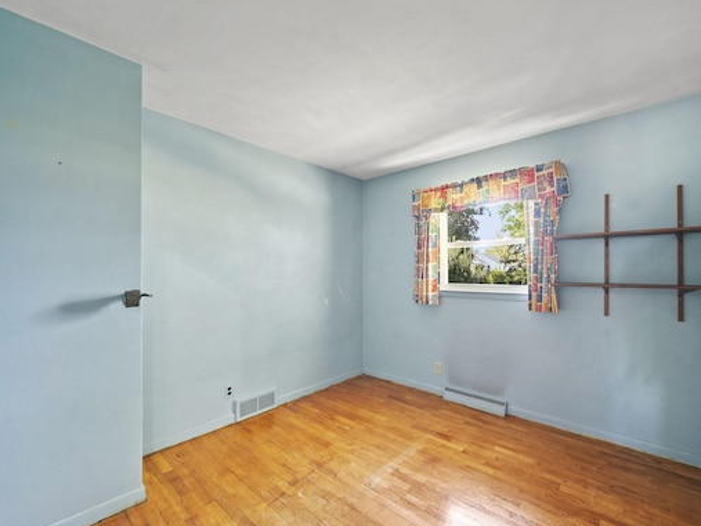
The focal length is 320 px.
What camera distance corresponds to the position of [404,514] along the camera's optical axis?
1.63 m

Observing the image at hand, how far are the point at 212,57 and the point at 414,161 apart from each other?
2003mm

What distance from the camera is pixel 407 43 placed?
1.61 meters

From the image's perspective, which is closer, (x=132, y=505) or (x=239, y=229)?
(x=132, y=505)

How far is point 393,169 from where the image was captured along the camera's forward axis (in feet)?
11.7

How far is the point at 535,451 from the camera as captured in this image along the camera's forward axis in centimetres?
208

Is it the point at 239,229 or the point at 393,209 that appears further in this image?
the point at 393,209

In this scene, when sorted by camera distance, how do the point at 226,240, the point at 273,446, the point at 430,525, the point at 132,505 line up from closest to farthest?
the point at 430,525
the point at 132,505
the point at 273,446
the point at 226,240

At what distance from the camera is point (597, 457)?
6.45 feet

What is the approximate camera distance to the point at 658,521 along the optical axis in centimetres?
143

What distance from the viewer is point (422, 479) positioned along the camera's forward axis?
74.7 inches

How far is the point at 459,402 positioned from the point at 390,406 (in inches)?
26.0

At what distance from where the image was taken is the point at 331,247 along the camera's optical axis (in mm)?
3654

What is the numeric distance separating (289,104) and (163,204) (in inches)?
45.8

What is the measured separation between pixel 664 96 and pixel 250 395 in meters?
3.79

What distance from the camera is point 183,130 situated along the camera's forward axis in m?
2.60

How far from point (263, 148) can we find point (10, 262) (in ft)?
6.35

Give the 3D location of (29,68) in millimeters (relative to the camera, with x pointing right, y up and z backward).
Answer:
(-1465, 896, -1686)

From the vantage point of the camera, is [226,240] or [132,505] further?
[226,240]

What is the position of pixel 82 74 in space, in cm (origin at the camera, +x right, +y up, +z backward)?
(-133, 95, -181)

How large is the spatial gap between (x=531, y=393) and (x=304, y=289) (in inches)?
91.4

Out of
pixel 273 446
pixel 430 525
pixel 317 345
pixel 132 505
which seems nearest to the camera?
pixel 430 525

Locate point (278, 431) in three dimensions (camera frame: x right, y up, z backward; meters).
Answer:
(-0.55, -1.34, -2.59)
